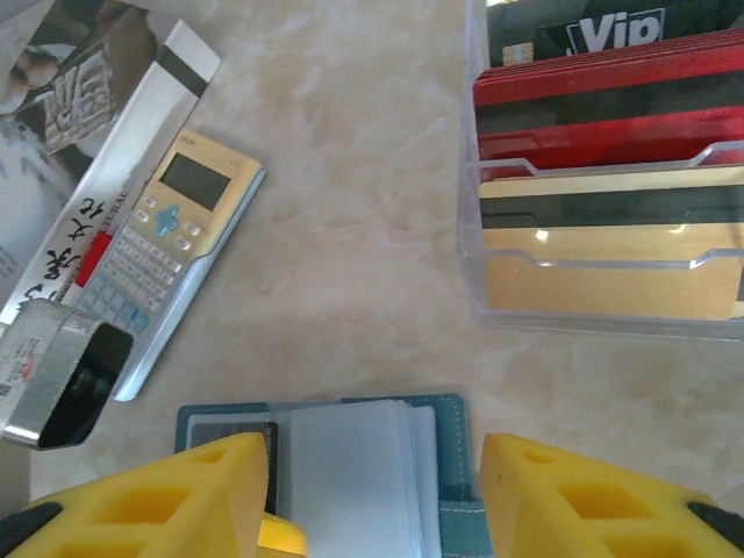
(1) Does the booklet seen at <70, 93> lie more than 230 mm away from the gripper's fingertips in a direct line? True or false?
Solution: true
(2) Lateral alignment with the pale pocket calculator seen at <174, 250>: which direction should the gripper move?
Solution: left
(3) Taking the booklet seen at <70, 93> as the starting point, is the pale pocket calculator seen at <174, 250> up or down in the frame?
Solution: down
